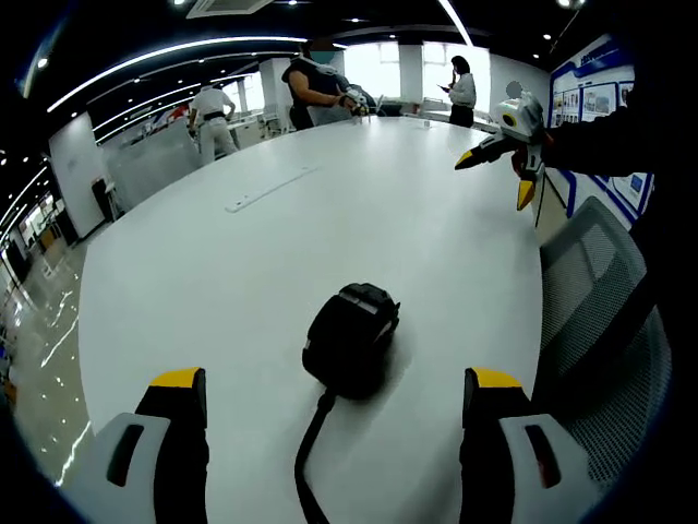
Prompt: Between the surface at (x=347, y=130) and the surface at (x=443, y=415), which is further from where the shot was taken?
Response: the surface at (x=347, y=130)

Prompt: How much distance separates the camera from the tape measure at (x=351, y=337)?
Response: 14.6 cm

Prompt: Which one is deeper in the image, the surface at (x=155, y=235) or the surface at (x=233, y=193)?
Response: the surface at (x=233, y=193)

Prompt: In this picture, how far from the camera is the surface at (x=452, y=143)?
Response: 90.7 cm

